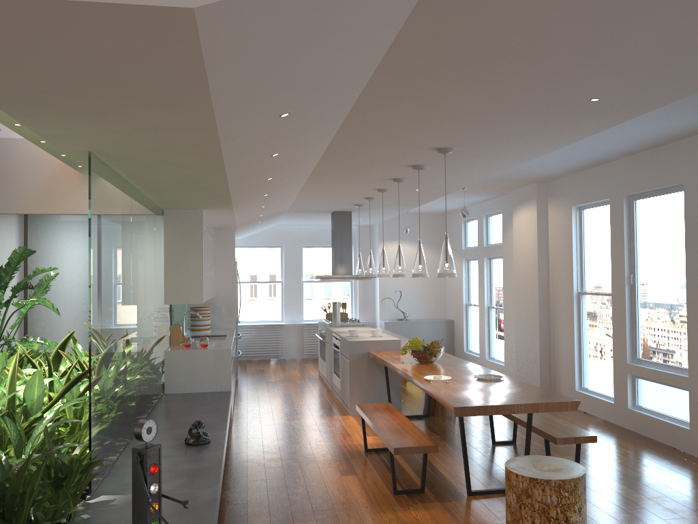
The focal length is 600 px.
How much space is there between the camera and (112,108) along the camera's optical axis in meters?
2.53

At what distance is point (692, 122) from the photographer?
465 centimetres

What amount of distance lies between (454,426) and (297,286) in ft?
19.2

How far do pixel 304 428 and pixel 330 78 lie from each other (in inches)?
169

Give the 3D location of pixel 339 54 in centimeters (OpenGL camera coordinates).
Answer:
(-4, 83, -243)

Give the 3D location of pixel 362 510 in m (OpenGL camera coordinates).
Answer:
(0.09, -1.65, -4.02)

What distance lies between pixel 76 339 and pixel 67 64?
16.6 ft

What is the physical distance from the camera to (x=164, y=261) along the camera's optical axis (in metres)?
6.23

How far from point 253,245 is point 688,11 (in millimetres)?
9766

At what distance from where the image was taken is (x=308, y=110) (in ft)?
10.4

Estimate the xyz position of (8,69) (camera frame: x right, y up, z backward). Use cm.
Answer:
(-115, 65, -204)

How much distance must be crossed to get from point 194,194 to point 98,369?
81.4 inches

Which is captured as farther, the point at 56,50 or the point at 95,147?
the point at 95,147

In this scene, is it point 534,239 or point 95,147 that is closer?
point 95,147

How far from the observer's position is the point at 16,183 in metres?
6.54

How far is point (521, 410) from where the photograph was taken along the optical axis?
3.97 meters

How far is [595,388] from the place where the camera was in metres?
6.72

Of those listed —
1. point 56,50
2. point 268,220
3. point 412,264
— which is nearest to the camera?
point 56,50

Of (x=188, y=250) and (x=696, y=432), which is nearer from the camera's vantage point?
(x=696, y=432)

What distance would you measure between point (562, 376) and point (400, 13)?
6.04m

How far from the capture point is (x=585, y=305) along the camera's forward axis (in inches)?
272

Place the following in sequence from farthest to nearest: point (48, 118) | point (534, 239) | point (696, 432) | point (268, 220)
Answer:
point (268, 220) → point (534, 239) → point (696, 432) → point (48, 118)

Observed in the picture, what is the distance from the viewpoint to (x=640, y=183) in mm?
5809
